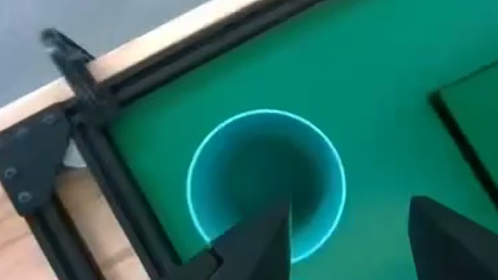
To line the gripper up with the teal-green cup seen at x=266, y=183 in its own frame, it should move 4.8 centimetres left and 9.4 centimetres down.
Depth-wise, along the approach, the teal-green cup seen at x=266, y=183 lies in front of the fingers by 21.1 centimetres.
